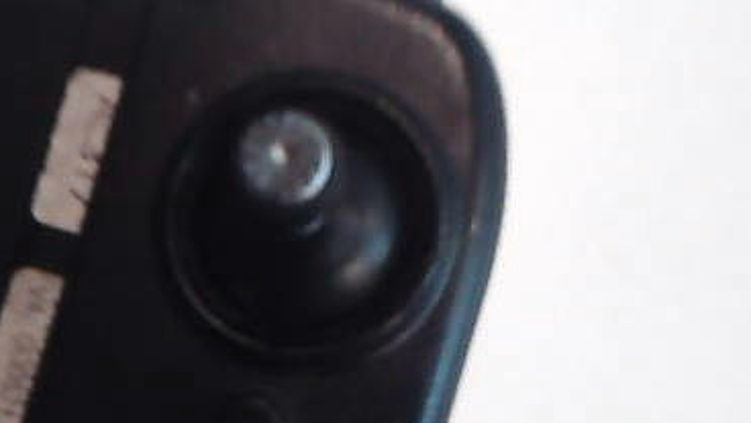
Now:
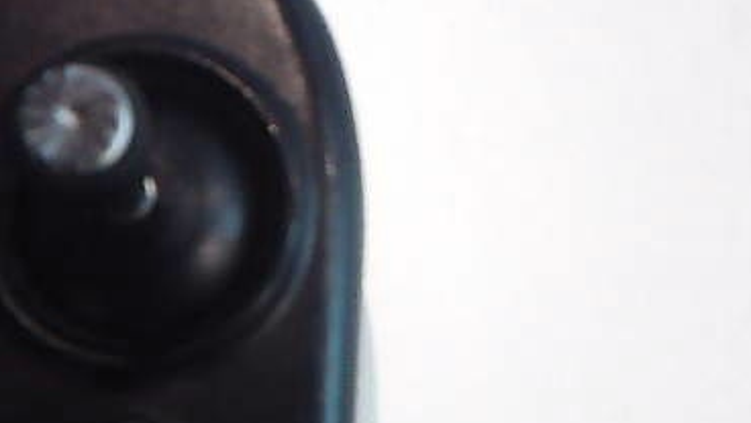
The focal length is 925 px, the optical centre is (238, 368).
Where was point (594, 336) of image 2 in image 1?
out of view
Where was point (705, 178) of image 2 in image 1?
out of view
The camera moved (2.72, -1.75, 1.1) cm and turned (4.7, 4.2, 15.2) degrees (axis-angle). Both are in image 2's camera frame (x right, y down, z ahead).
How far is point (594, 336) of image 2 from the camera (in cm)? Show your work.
Same point in image 1: out of view, so can't triangulate
Depth by eye ≈ 11.9 cm
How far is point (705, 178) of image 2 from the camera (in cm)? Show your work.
Same point in image 1: out of view, so can't triangulate
Depth by eye ≈ 11.8 cm
